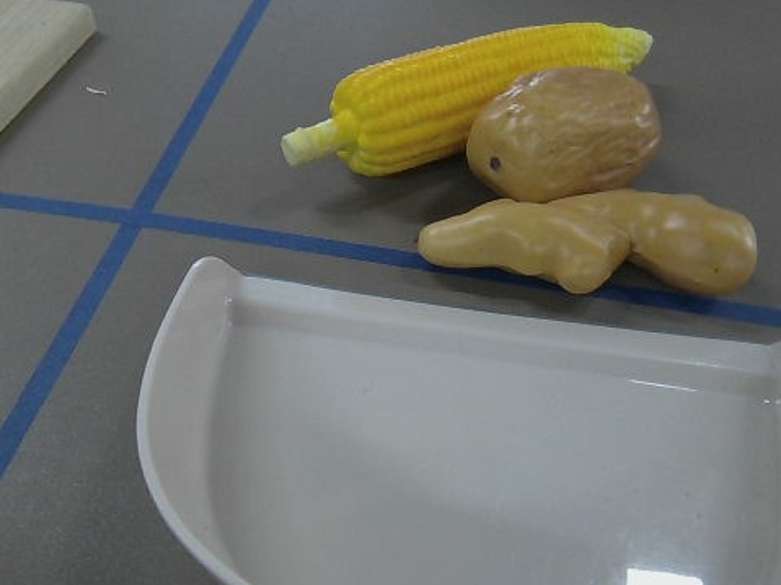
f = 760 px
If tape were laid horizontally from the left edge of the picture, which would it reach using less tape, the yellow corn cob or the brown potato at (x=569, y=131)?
the yellow corn cob

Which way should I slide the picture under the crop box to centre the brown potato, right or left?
left

